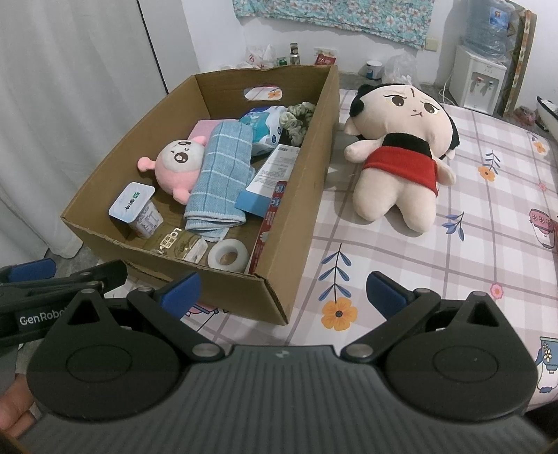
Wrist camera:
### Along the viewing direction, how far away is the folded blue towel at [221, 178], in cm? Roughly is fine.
34 centimetres

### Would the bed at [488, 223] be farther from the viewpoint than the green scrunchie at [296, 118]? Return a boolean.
false

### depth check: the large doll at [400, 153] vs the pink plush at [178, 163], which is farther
the pink plush

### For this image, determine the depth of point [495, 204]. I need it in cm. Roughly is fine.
30 centimetres

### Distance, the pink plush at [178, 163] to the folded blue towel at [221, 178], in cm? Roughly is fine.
7 centimetres

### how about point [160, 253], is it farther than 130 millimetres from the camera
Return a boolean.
true

